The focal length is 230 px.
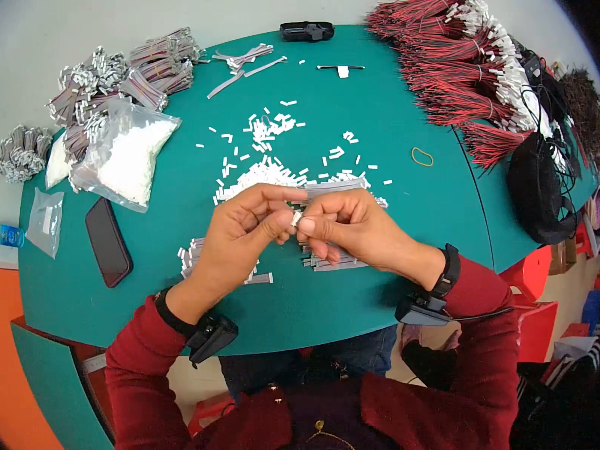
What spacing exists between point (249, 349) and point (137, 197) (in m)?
0.290

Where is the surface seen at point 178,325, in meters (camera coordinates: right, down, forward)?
(-0.132, 0.114, 0.212)

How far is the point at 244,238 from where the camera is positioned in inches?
8.00

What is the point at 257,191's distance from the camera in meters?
0.206

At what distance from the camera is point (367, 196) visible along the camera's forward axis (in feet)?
0.706

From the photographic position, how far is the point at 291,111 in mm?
334

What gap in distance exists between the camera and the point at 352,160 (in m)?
0.318

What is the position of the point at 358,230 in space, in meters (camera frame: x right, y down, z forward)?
(0.053, 0.005, 0.204)

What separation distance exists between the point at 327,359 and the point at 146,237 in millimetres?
417

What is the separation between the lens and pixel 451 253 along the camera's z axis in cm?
22.6

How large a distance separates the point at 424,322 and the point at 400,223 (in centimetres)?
14.3

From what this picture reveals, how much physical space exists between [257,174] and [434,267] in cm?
25.4

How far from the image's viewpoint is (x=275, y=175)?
0.313m

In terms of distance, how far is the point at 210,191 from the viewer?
0.310m

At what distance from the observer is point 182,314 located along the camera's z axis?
0.671 ft

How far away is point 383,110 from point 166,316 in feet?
1.402

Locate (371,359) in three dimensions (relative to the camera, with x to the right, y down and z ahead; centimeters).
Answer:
(16.2, 29.1, 42.5)

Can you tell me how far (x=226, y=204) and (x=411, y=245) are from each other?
183mm
